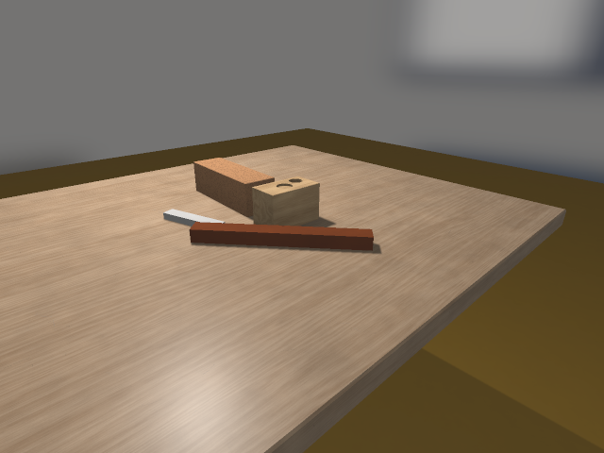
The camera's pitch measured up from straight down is 67 degrees.
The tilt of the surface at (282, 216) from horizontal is 90 degrees.
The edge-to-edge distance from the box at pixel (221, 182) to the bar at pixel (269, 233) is 6.9 cm.
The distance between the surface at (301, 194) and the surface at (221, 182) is 15.4 cm.
